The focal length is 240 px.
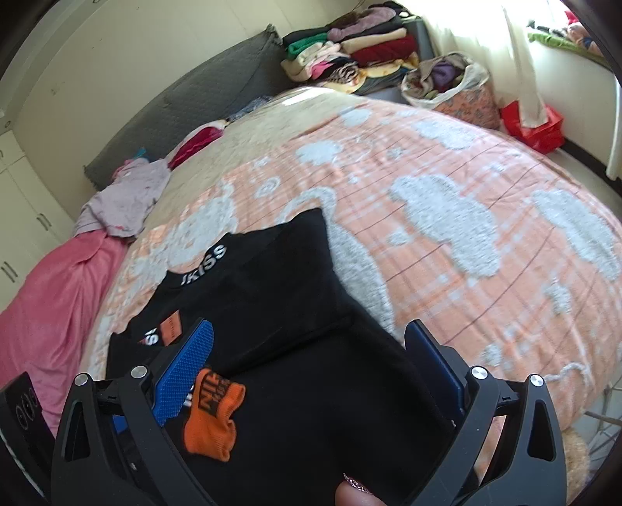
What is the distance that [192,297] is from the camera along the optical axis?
30.7 cm

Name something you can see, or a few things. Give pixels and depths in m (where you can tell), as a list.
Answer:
- red box (545, 139)
- peach bedspread (447, 202): 0.237 m
- curtain (521, 58)

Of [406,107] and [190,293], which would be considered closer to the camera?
[190,293]

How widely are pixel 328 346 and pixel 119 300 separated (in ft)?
1.892

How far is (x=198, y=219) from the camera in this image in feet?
1.682

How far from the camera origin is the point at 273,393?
0.589 ft

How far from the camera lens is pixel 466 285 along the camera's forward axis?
0.173 meters

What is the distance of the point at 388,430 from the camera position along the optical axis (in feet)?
0.419

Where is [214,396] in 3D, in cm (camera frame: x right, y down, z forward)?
(-8.4, 12.6, 17.4)

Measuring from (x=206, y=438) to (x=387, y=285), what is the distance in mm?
218

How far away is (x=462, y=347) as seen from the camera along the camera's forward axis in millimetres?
145

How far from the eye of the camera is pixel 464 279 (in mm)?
177

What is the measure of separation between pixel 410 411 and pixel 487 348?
0.075 meters

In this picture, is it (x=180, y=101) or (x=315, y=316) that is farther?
(x=180, y=101)

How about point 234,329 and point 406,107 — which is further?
point 406,107

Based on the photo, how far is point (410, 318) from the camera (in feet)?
0.586

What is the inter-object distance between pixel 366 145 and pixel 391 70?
4.355ft

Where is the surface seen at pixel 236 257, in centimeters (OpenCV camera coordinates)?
(-10.2, 0.3, 32.4)
